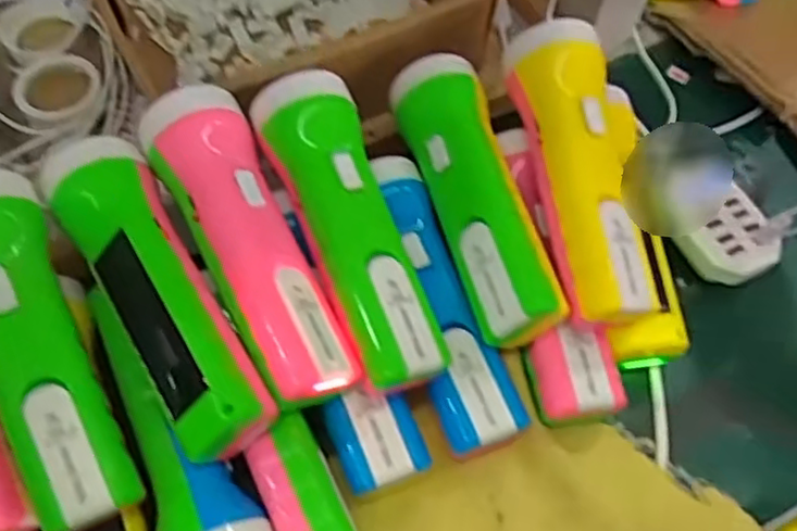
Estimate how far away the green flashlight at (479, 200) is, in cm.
38.7
